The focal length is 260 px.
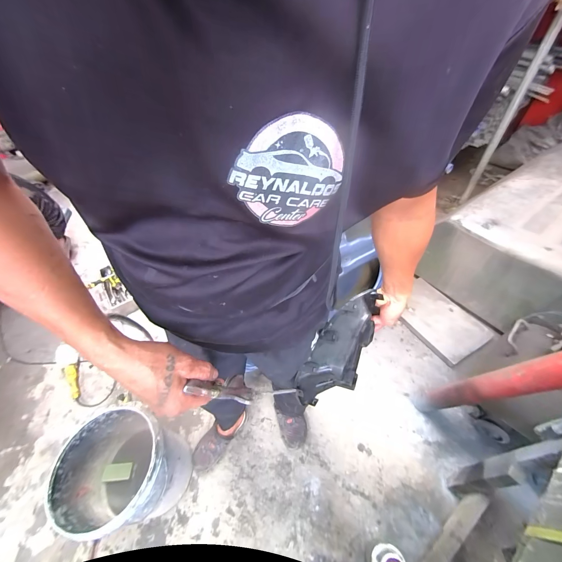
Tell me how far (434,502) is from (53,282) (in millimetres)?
1231

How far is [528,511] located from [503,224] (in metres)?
1.008

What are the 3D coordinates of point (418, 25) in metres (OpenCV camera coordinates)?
(0.072, -0.135, 0.135)

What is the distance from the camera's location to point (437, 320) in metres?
1.272

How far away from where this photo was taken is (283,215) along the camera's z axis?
0.646ft

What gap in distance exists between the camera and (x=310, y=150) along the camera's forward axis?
17.1cm

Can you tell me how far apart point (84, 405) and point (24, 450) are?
0.238m

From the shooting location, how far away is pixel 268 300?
296mm

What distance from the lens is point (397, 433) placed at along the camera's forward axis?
3.329 feet

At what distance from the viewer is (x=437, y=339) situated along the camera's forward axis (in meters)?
1.228

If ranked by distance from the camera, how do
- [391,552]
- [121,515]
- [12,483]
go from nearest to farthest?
[121,515], [391,552], [12,483]

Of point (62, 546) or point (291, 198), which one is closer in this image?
point (291, 198)

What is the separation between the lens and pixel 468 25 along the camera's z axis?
13.7 centimetres

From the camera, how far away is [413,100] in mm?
161

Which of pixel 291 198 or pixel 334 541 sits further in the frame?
pixel 334 541

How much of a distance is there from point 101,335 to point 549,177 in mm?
1869

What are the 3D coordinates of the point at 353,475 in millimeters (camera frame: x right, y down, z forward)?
(267, 714, 937)

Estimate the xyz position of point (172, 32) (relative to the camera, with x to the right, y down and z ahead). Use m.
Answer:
(-0.050, -0.116, 0.119)

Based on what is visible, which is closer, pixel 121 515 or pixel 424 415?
pixel 121 515

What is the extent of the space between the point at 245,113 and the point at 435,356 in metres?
1.408

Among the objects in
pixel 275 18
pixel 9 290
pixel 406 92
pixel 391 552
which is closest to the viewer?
pixel 275 18

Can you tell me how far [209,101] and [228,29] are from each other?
32mm

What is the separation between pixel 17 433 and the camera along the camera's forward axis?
3.523ft
